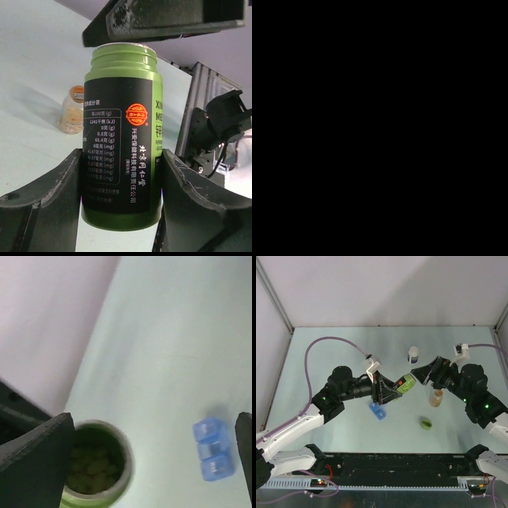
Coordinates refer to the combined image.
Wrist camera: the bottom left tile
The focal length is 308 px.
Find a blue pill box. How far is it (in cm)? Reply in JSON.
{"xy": [211, 449], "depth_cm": 43.4}
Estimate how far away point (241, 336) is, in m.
0.48
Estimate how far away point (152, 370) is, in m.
0.61
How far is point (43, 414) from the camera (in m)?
0.23
